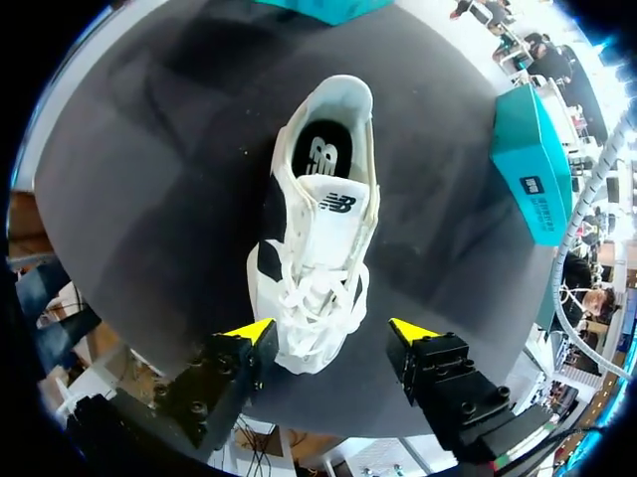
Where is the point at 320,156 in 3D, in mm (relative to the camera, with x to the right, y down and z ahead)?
(-12, -88, 197)

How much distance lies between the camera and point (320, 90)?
12.6 centimetres

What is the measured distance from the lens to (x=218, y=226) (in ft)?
0.693

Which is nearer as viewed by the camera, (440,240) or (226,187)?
(226,187)

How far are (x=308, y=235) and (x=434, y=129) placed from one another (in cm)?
30.9

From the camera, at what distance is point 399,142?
266 mm

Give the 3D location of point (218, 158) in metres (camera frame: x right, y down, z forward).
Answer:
(-0.134, -0.101, 0.205)

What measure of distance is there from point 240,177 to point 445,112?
0.365 m

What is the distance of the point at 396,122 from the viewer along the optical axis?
263 mm

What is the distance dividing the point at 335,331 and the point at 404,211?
0.638 ft

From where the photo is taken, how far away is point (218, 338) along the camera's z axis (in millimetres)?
77

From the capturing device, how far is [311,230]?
12.1cm

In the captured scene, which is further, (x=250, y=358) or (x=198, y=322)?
(x=198, y=322)

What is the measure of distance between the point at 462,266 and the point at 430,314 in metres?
0.101

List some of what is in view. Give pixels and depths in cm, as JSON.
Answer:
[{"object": "white tongue", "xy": [333, 204], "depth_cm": 12.2}, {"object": "black insole", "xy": [320, 149], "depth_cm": 19.6}, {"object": "dark table", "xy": [170, 149], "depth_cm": 18.5}]

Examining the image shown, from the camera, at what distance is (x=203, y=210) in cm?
20.5

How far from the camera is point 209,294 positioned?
0.211 m

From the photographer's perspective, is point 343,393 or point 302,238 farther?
point 343,393
